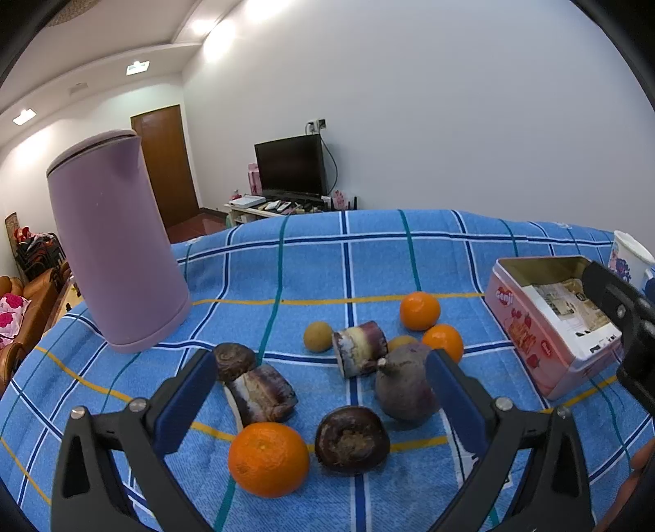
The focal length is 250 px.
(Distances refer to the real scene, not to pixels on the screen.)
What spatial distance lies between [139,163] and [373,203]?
59.96 inches

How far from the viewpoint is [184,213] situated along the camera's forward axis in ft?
12.505

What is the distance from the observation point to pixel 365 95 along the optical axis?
1.205 meters

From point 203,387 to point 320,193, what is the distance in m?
1.720

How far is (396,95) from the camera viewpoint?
1.087 metres

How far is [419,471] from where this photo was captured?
0.358 ft

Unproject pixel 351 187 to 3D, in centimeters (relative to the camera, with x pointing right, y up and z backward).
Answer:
(21.6, 63.3, -162.7)

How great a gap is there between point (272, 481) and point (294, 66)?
2.205m

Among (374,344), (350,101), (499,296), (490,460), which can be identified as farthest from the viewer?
(350,101)

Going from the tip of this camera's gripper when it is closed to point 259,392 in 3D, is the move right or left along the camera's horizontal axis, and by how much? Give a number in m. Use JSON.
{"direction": "left", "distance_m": 0.038}

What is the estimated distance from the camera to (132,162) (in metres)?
0.171

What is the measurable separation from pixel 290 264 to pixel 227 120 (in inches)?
115.16

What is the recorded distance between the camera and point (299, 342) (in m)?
0.222

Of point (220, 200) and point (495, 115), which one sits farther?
point (220, 200)

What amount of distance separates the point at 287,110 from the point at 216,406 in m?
2.127

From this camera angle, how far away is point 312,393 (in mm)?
171

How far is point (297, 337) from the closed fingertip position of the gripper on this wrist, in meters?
0.101

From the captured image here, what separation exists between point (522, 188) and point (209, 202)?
13.058 ft

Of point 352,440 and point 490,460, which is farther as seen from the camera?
point 352,440

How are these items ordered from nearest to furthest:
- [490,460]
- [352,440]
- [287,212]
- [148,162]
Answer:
[490,460] → [352,440] → [287,212] → [148,162]

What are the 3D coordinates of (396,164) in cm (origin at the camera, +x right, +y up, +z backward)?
(44.8, 68.1, -131.5)

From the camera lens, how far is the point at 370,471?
116 millimetres

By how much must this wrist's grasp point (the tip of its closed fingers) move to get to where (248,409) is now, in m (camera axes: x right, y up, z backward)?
(-0.043, -0.044, -0.003)

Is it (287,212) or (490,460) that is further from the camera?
(287,212)

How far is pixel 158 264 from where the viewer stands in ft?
0.749

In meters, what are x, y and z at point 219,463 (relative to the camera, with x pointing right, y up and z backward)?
(-0.066, -0.121, -0.122)

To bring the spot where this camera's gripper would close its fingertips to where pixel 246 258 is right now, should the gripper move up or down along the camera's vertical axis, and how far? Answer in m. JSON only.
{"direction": "up", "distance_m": 0.063}
